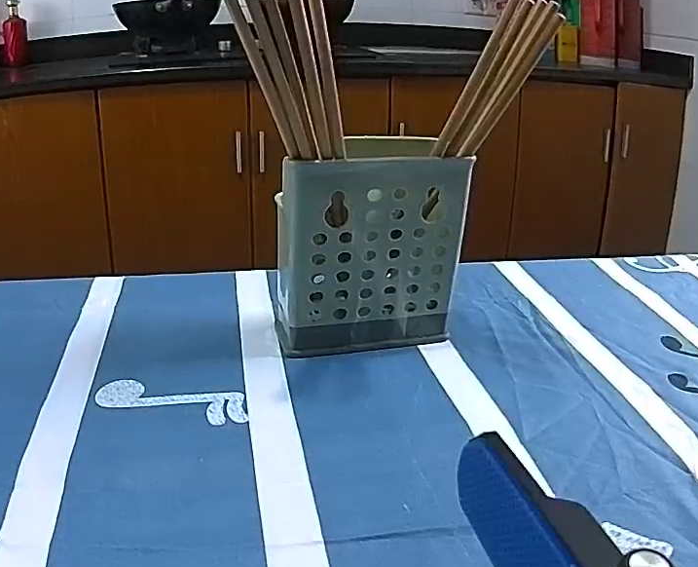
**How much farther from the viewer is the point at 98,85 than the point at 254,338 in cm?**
87.3

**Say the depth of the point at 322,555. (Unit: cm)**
26.5

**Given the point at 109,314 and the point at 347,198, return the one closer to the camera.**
point at 347,198

